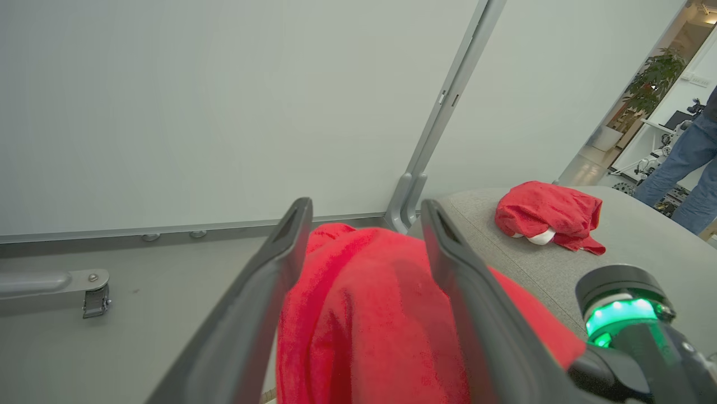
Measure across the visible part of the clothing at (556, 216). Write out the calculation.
Actual span ≈ 18.5 cm
Edges: (498, 204), (598, 225)
Span in pixels = sqrt((598 - 498)^2 + (225 - 204)^2) = 102 px
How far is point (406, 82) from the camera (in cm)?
63.6
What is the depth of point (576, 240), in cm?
46.3
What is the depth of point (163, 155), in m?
0.49
